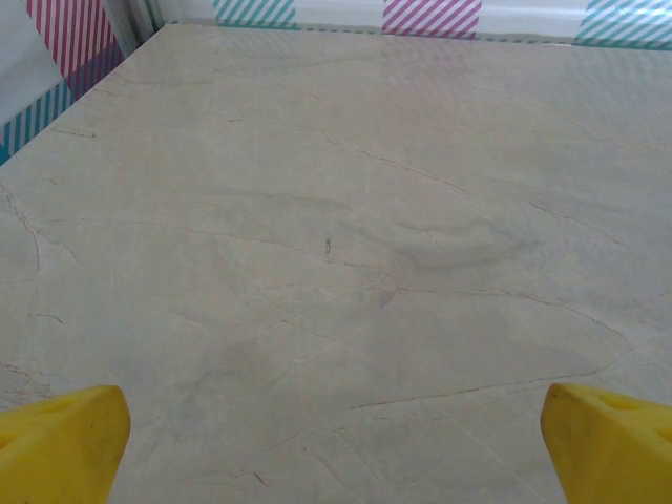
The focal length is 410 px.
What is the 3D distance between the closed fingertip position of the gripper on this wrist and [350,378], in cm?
7.2

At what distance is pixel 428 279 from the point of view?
19.3 centimetres

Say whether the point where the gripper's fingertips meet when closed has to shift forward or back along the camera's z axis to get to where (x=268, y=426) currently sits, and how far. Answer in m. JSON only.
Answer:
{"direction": "forward", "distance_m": 0.059}

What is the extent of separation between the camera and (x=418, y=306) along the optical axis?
0.184 m

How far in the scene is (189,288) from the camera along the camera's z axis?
7.64 inches

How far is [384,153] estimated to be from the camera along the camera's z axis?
25.8 centimetres

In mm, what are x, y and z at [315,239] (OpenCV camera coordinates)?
(-7, -7, 211)

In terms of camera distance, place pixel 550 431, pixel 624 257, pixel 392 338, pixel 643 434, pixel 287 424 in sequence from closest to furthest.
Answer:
pixel 643 434, pixel 550 431, pixel 287 424, pixel 392 338, pixel 624 257

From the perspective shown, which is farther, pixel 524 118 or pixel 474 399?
pixel 524 118

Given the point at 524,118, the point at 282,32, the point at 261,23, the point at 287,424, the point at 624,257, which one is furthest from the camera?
the point at 261,23

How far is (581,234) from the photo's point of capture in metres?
0.208

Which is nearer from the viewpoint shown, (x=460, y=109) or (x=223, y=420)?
(x=223, y=420)

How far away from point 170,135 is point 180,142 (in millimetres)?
11

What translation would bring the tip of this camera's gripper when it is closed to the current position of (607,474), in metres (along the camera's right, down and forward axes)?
(0.049, 0.005, -0.019)

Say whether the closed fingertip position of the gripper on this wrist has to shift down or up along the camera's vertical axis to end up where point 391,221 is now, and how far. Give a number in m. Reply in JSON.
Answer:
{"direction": "up", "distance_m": 0.052}

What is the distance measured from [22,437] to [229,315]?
0.114 m

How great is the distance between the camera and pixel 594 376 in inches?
6.29

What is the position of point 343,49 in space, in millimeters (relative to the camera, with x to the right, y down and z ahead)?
(12, -177, 357)

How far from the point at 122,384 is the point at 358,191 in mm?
150

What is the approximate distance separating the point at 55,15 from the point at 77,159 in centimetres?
18.5

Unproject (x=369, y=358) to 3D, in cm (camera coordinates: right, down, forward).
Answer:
(1.6, 4.3, 16.8)

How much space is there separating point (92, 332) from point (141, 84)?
23.2 cm

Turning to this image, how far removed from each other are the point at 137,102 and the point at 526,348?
309mm

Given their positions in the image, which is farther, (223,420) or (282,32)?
(282,32)

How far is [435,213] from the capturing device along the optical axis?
0.222 metres

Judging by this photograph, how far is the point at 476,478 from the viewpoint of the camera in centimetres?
13.8

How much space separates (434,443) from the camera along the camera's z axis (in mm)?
146
